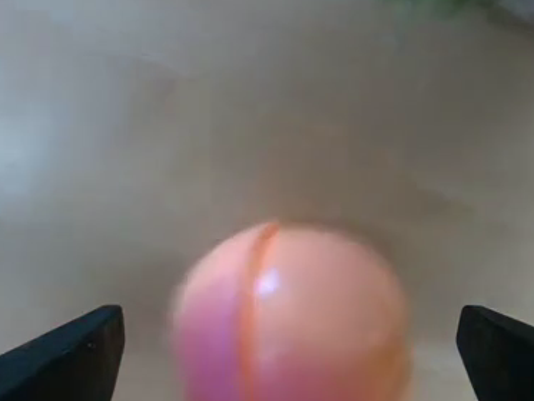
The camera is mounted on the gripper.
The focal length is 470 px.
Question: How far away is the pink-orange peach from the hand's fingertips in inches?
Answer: 0.9 in

